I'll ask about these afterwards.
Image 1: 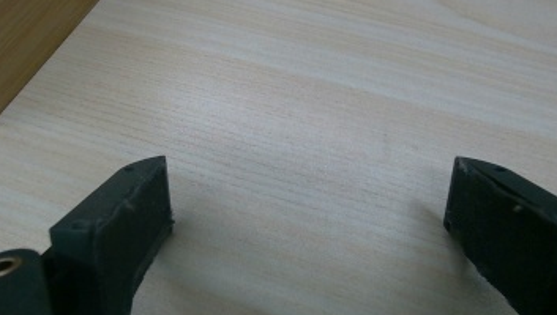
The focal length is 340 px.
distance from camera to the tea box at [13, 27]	12 cm
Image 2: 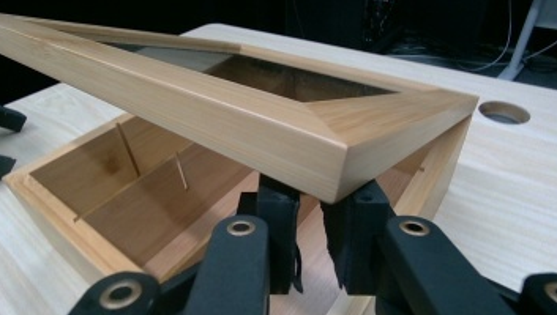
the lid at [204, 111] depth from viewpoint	9 cm
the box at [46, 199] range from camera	20 cm
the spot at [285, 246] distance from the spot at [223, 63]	29 cm
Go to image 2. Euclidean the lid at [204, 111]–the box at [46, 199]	17 cm
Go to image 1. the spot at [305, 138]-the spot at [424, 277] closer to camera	The spot at [424, 277]
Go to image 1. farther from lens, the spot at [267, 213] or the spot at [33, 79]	The spot at [33, 79]
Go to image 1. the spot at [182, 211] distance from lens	11 cm
